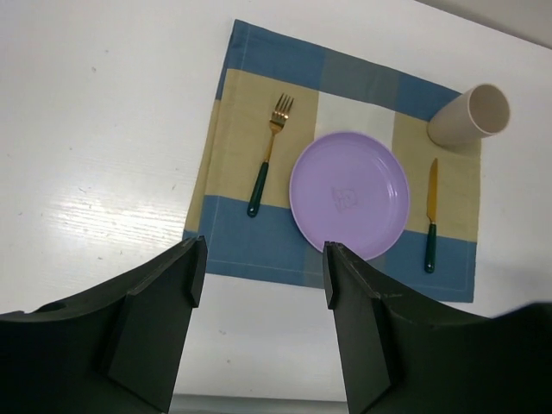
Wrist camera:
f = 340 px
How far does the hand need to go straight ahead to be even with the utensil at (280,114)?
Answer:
36.2 cm more.
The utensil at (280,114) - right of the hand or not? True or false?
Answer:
true
